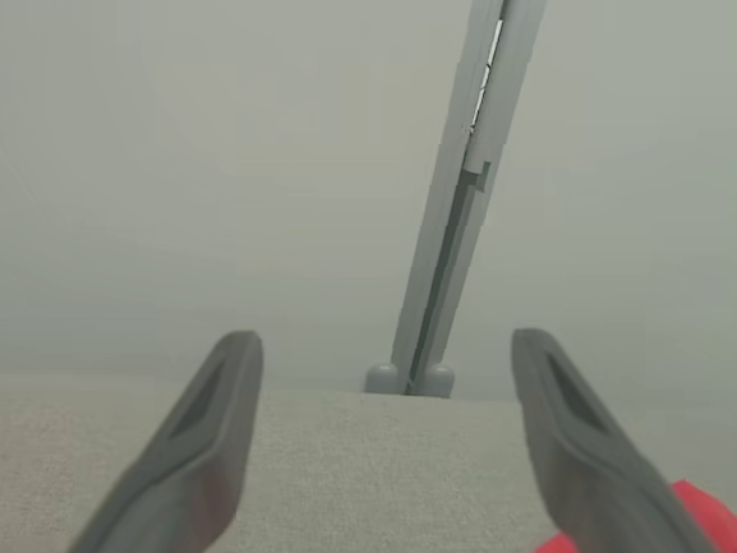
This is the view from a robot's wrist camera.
point (438,474) z-depth: 36.3 centimeters
point (144,151) z-depth: 63.1 centimeters
point (355,165) z-depth: 66.7 centimeters
point (271,250) z-depth: 68.8 centimeters
point (205,528) z-depth: 7.8 centimeters
point (560,144) z-depth: 70.0 centimeters
point (36,213) distance from viewpoint: 63.6 centimeters
